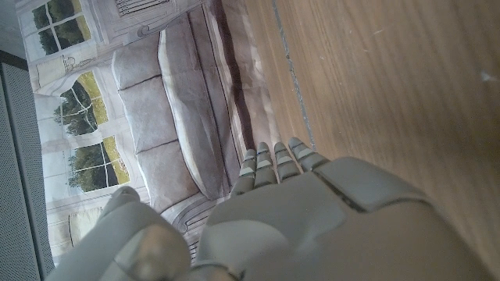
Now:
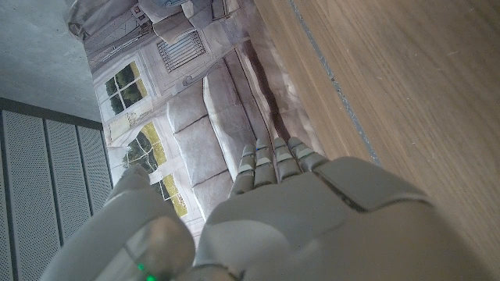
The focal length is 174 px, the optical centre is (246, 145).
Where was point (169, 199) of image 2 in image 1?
[110, 164]
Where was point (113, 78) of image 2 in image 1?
[44, 6]
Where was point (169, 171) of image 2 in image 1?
[111, 133]
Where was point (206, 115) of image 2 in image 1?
[159, 76]
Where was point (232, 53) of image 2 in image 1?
[198, 9]
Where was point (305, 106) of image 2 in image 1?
[268, 86]
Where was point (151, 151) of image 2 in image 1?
[90, 106]
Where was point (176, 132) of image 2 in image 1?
[122, 89]
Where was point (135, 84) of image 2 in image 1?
[75, 21]
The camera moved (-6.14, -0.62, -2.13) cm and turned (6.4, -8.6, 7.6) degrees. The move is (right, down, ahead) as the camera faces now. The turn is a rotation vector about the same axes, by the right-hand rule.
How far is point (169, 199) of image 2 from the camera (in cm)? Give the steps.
In image 1: (110, 164)
Lens distortion: small
Corrected for the turn = (110, 164) rotated by (-6.4, 8.6, -7.6) degrees = (150, 196)
Shift in x = 150 - 169 = -19 px
Pixels from centre = 150 - 246 = -96 px
Depth = (focal length * move right - pixels from centre * move ahead) / shift = (174 * (-6.14) - (-96) * (-2.13)) / (-19) = (-1068.36 - 204.48) / (-19) = -1272.84 / (-19) = 67.0 cm
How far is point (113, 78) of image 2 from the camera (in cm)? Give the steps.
In image 1: (44, 6)
Lens distortion: small, but non-square pixels can throw off triangulation
Depth: about 80.2 cm
